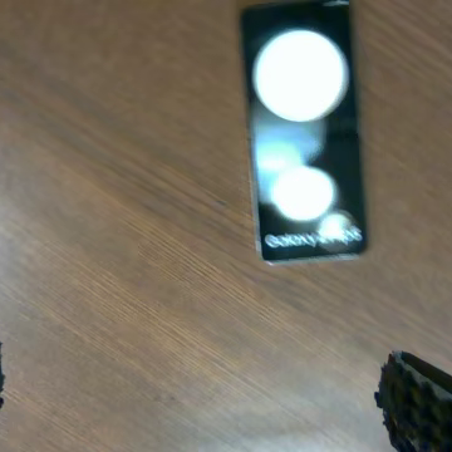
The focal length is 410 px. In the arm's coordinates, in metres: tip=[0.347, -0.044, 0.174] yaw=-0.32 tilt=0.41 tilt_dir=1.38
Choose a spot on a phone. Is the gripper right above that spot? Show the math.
Phone: pixel (308, 196)
Going straight down, the gripper lands at: (212, 263)
Error right in the picture ≈ 0.062 m
Error up in the picture ≈ 0.046 m
Picture right, in the arm's axes = (cos(yaw), sin(yaw)) = (cos(-0.32), sin(-0.32)) = (0.949, -0.315)
Picture up, in the arm's axes = (-sin(yaw), cos(yaw)) = (0.315, 0.949)
Move = error right · picture right + error up · picture up = 0.062 · (0.949, -0.315) + 0.046 · (0.315, 0.949) = (0.073, 0.024) m
New position = tip + move = (0.347, -0.044) + (0.073, 0.024) = (0.420, -0.020) m
Distance to move = √(0.073² + 0.024²) = 0.077 m
Lined up (within 0.02 m)? 0.077 ≥ 0.02, so no
